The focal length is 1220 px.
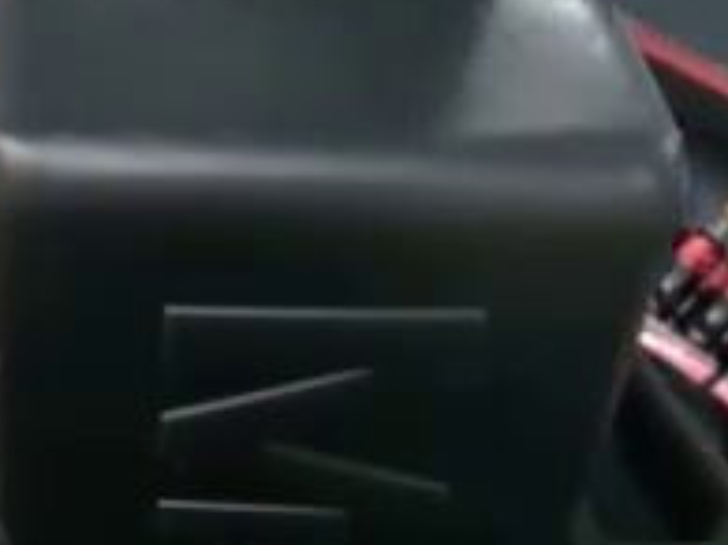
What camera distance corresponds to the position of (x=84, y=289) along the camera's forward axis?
6.0 cm

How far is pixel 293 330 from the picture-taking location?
6.4 cm

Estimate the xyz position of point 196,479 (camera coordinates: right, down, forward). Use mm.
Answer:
(-10, 12, 69)

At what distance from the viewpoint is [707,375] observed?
1.912 metres

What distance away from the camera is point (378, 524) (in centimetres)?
7.4

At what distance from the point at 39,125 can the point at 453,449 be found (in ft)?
0.097

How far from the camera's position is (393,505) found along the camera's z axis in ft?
0.239

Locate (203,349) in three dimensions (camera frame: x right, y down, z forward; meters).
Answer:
(-0.009, 0.004, 0.064)

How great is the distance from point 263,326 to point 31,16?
0.068 ft

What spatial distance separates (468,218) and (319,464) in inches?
0.70

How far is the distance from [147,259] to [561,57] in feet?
0.081

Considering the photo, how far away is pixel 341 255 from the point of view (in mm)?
61

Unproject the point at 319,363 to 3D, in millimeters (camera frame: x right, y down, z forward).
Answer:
(-3, 5, 65)

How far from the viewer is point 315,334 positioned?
64 millimetres

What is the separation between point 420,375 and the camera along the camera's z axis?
67 mm

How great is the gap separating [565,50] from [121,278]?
2.7 centimetres

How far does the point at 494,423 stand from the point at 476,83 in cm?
1.9

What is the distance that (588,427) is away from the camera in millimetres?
71
